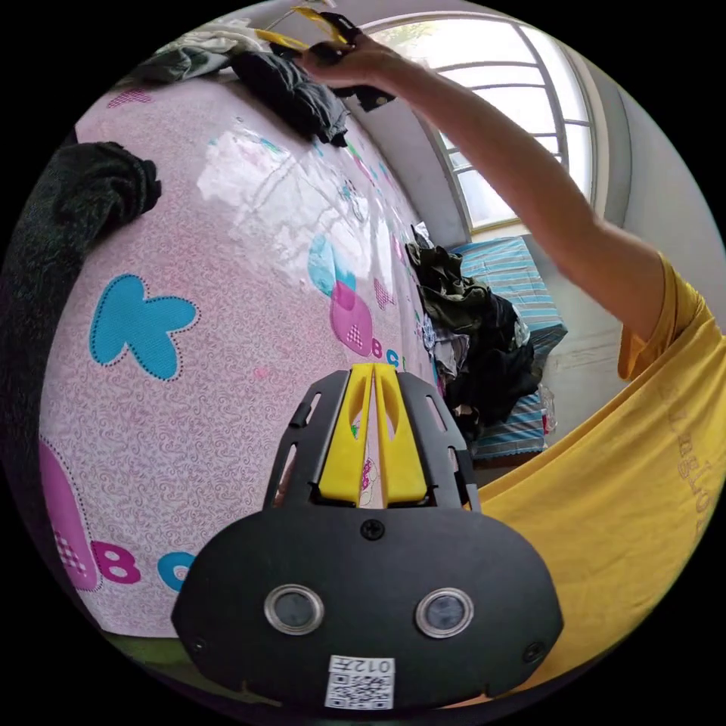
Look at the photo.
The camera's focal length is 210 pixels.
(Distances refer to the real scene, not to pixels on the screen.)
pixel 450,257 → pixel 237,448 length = 109.9 cm.
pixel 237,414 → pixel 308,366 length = 10.4 cm.
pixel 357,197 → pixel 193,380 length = 61.0 cm.
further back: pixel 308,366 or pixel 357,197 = Pixel 357,197.
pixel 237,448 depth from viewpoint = 15.3 cm.
